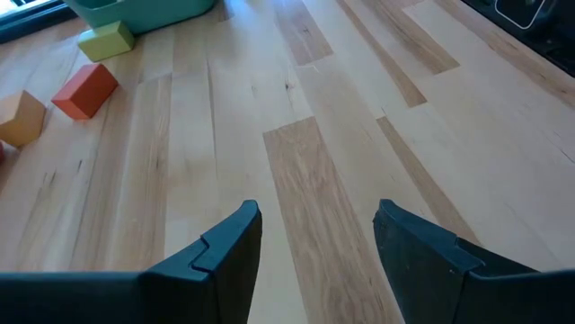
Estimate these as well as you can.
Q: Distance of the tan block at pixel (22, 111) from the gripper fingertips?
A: About 38.3 cm
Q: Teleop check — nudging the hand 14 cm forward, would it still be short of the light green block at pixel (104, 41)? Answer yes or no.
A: Yes
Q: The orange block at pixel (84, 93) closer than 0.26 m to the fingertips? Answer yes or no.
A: No
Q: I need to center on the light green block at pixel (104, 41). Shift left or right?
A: Left
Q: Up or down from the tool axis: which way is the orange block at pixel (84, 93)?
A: Up
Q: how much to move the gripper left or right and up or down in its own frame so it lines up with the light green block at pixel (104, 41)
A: 26.1 cm to the left; 7.9 cm up
